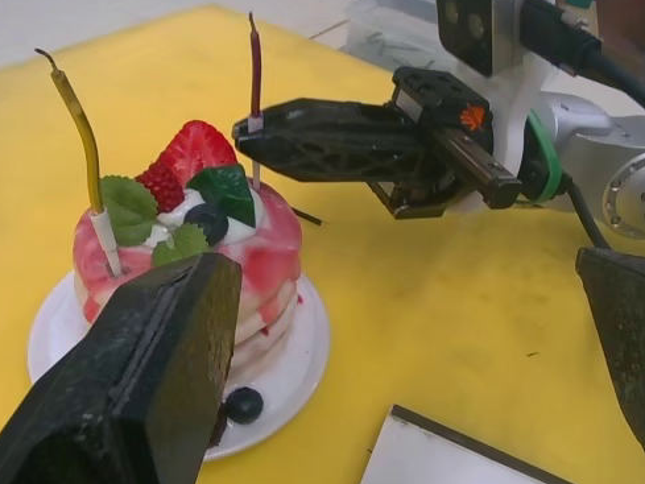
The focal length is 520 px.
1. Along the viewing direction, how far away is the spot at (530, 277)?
Approx. 307 millimetres.
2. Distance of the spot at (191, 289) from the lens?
Approx. 78 millimetres.
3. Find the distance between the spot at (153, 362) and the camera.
Approx. 63 millimetres.
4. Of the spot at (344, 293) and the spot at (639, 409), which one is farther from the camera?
The spot at (344, 293).
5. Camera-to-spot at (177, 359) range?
Approx. 67 millimetres.
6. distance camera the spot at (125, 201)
Approx. 172 millimetres.
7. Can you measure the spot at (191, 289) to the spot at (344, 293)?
Approx. 202 millimetres.
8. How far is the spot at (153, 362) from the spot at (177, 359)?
Approx. 4 millimetres.
